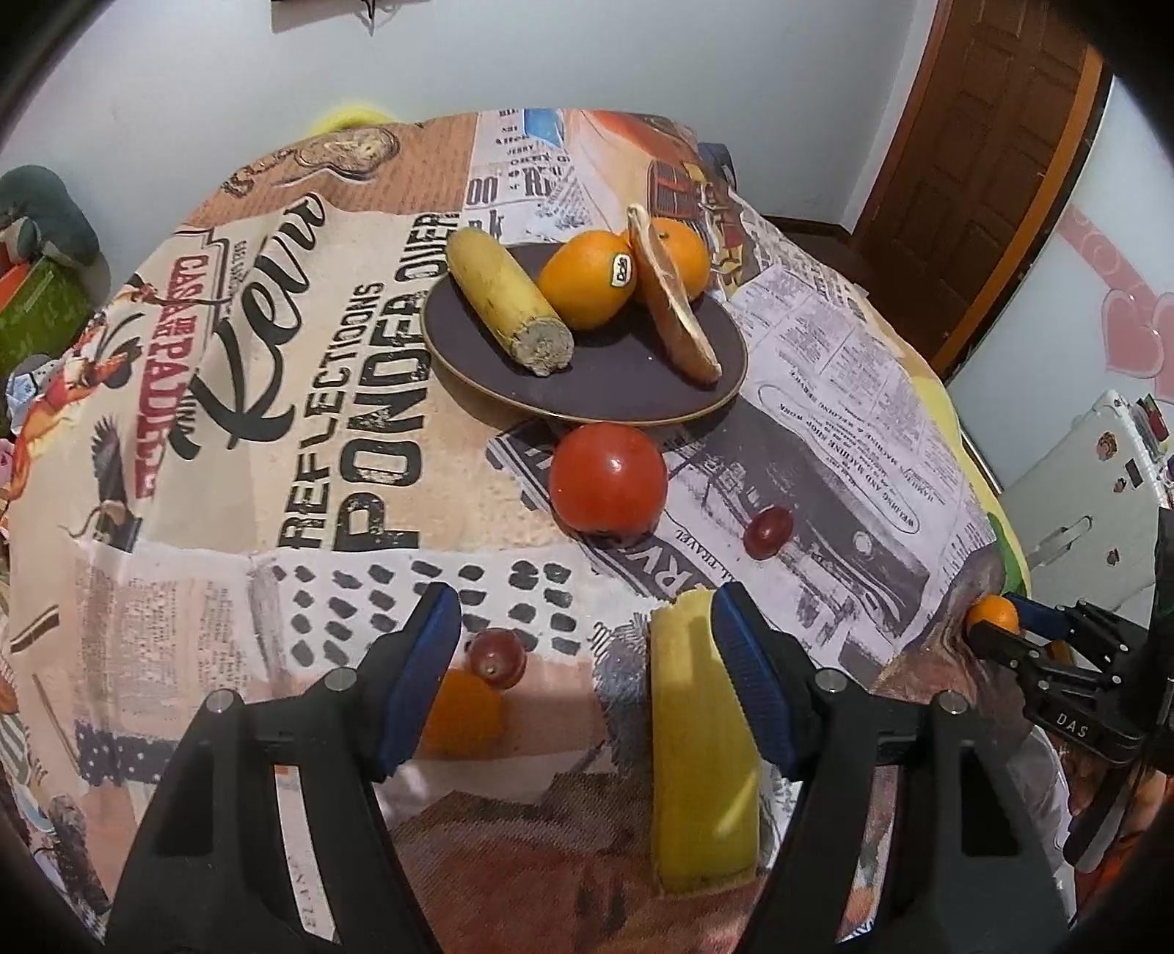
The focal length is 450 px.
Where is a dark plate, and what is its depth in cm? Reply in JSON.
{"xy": [617, 382], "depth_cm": 24.0}
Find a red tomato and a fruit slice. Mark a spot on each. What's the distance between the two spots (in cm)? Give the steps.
Red tomato: pixel (608, 478), depth ≈ 16.8 cm
Fruit slice: pixel (672, 309), depth ≈ 22.3 cm
Offset across the image ≈ 9.5 cm
Depth offset = 22.3 - 16.8 = 5.5 cm
Total distance = sqrt(offset across the image^2 + depth offset^2) = sqrt(9.5^2 + 5.5^2) = 11.0 cm
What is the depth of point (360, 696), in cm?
6.7
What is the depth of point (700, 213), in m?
0.389
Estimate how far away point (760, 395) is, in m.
0.261
